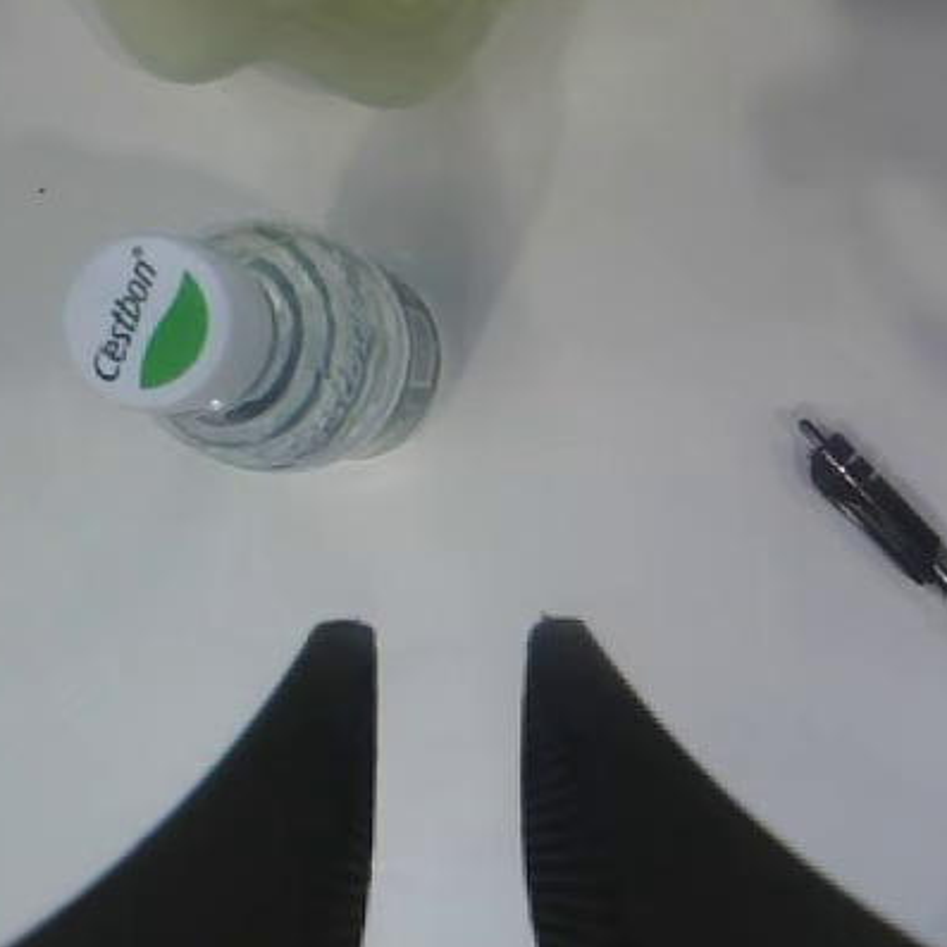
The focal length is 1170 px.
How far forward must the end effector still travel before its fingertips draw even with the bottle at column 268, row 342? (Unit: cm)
Around 10.7 cm to go.

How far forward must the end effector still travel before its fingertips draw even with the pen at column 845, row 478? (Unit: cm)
Around 21.6 cm to go.

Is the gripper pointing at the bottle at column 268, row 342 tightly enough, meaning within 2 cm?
no

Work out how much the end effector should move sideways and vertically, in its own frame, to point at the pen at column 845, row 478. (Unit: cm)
Go 12.0 cm to the right and 7.4 cm down.

